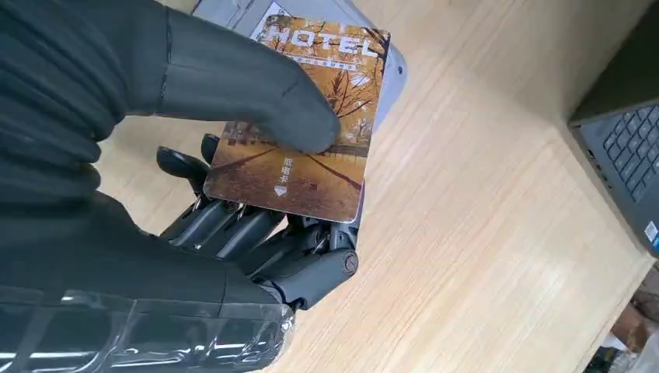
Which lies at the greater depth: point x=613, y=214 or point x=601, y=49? Point x=613, y=214.
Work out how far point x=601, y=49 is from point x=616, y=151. 10.0 cm.
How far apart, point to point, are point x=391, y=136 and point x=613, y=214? 31.0 cm.
